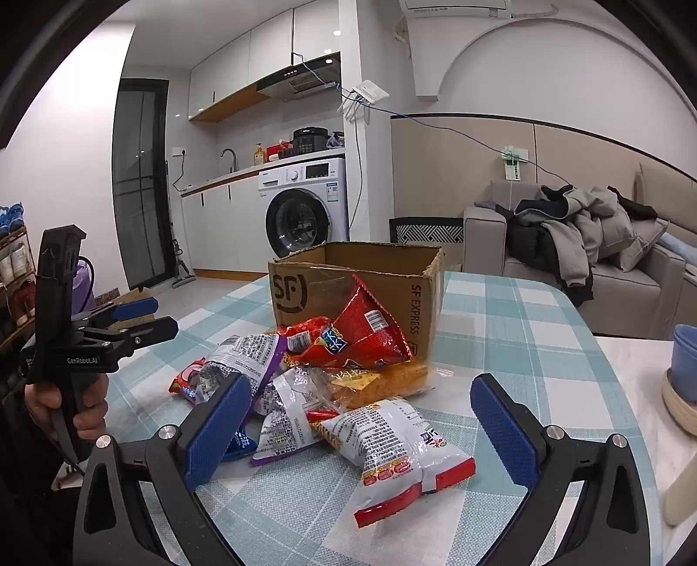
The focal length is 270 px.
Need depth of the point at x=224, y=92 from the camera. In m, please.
approx. 2.048 m
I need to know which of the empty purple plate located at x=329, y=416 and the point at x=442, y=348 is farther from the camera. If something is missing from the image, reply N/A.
N/A
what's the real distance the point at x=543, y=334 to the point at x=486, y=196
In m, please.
approx. 2.120 m
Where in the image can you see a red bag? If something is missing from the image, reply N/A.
x=370, y=331
